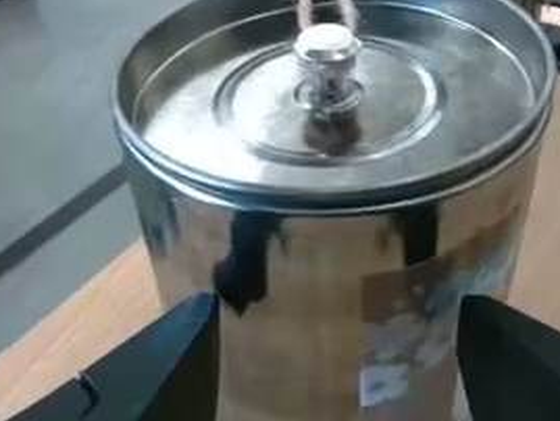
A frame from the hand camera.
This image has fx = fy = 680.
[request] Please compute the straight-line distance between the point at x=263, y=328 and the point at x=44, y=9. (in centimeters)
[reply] 309.6 cm.
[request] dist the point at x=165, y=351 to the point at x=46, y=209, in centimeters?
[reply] 190.5 cm.
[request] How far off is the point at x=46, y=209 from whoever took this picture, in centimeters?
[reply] 187.9 cm.
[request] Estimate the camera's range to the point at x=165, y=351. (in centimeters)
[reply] 8.3 cm.
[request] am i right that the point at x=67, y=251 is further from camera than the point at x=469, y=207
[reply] Yep.
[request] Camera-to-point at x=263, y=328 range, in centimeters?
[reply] 11.3 cm.
